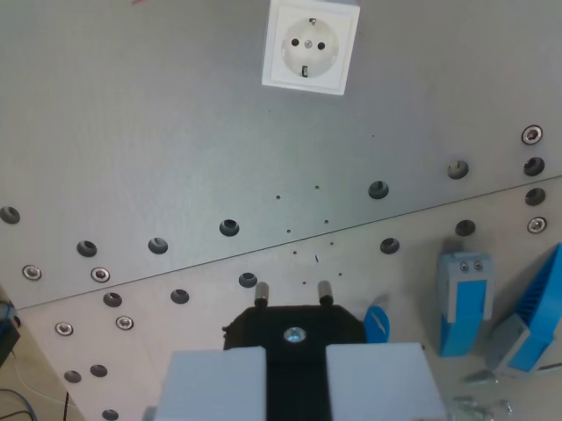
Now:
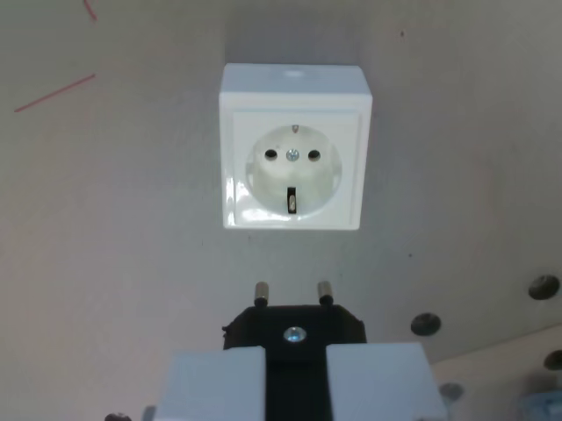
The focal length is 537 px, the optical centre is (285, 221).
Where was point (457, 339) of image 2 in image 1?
[398, 204]
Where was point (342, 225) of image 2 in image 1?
[333, 89]
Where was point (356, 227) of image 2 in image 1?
[342, 93]
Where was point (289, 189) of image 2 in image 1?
[303, 66]
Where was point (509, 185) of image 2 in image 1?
[439, 91]
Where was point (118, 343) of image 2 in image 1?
[169, 181]
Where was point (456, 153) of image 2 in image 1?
[407, 64]
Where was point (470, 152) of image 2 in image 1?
[416, 65]
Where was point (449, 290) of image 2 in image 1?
[395, 165]
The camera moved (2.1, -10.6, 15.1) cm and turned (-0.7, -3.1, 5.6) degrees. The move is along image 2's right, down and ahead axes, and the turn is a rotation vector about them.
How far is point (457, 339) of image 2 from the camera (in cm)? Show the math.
Same point in image 1: (398, 204)
Lens distortion: small
Without the rotation = (398, 204) rotated by (0.7, 3.1, -5.6) degrees = (426, 185)
Disparity in y = 185 - 339 = -154 px
Pixels from centre = 185 - 221 = -36 px
Depth = (focal length * move down - pixels from centre * move ahead) / disparity = (537 * (-10.6) - (-36) * 15.1) / (-154) = (-5692.2 - (-543.6)) / (-154) = -5148.6 / (-154) = 33.4 cm
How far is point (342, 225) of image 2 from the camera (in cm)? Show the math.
Same point in image 1: (333, 89)
Lens distortion: small
Without the rotation = (333, 89) rotated by (0.7, 3.1, -5.6) degrees = (349, 76)
Disparity in y = 76 - 225 = -149 px
Pixels from centre = 76 - 221 = -145 px
Depth = (focal length * move down - pixels from centre * move ahead) / disparity = (537 * (-10.6) - (-145) * 15.1) / (-149) = (-5692.2 - (-2189.5)) / (-149) = -3502.7 / (-149) = 23.5 cm
